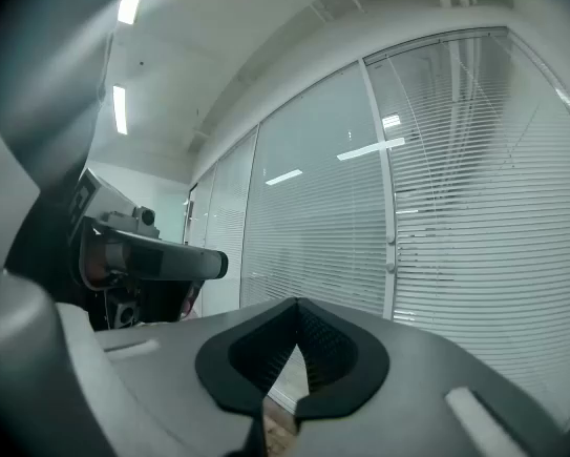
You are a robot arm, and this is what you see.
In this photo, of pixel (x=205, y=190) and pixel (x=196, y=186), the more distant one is pixel (x=196, y=186).
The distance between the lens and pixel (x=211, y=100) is 1.99 m.
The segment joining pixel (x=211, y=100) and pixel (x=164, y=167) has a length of 1.76 m.
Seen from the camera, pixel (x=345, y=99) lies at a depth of 0.68 m.
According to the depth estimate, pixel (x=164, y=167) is 2.83 m from the camera.
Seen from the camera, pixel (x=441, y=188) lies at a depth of 0.37 m.
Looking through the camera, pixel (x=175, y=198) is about 2.88 m away.
